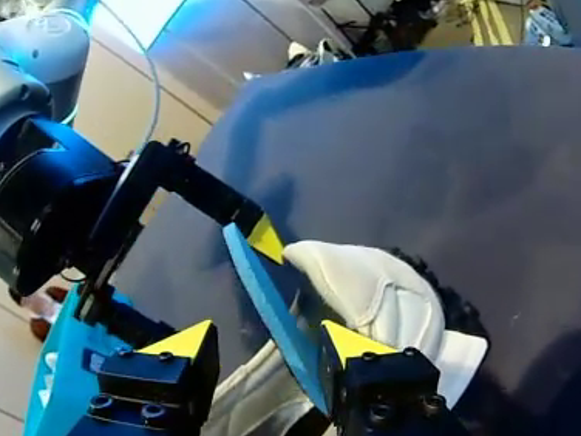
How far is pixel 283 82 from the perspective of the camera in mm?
683

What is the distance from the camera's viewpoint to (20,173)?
0.101m

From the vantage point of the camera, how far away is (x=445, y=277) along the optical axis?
206mm

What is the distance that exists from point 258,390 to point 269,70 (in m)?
2.151

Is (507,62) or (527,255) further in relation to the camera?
(507,62)

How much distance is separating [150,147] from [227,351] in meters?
0.254

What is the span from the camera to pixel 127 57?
5.790 ft

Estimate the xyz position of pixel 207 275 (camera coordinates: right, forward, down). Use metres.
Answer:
(-0.120, 0.464, 0.086)

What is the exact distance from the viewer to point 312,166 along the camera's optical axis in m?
0.409

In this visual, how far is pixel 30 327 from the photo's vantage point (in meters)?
1.658

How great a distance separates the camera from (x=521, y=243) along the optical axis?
17.2 centimetres

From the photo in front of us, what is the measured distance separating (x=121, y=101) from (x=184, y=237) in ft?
5.578

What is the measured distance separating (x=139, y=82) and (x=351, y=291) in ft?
7.224

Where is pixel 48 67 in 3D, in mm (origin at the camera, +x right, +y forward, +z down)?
(-206, 200, -127)

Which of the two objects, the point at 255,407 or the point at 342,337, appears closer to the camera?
the point at 342,337

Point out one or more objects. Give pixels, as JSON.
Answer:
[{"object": "insole", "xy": [265, 286]}]

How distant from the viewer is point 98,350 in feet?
1.491

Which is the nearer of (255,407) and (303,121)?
(255,407)
